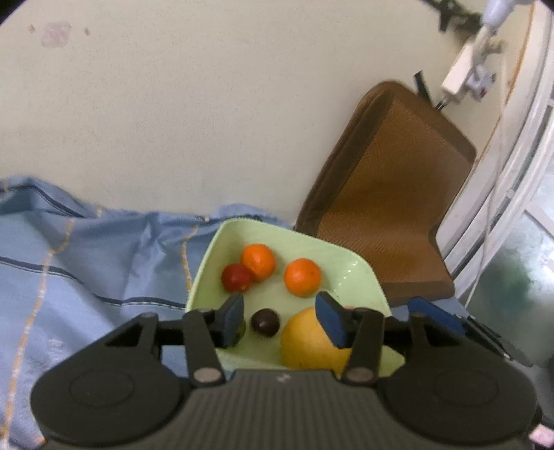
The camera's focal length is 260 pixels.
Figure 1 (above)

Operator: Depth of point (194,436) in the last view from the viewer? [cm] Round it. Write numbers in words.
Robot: four centimetres
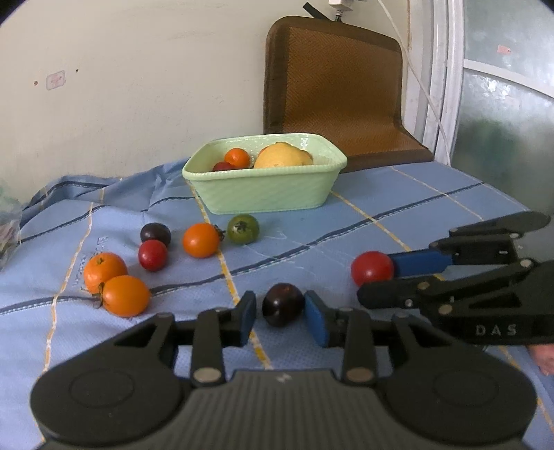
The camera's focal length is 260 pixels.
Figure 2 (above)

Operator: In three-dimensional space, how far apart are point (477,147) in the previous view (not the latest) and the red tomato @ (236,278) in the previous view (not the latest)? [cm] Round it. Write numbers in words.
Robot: fifty-six centimetres
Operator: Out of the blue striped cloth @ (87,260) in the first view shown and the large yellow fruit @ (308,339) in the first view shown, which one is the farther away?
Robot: the blue striped cloth
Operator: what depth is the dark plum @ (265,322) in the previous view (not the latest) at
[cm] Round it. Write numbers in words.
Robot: twenty centimetres
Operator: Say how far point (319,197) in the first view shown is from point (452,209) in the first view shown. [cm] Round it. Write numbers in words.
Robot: forty centimetres
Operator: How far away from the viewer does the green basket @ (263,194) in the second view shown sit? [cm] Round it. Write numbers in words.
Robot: twenty-five centimetres
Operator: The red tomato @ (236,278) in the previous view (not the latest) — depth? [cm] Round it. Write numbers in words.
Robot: twenty-three centimetres
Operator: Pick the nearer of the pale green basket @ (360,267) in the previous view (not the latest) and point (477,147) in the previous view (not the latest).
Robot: the pale green basket @ (360,267) in the previous view (not the latest)
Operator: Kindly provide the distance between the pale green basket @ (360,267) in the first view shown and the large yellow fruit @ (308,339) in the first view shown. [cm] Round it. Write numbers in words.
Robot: fourteen centimetres
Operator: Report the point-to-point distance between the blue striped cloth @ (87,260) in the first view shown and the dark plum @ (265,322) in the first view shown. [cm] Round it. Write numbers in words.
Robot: eighteen centimetres
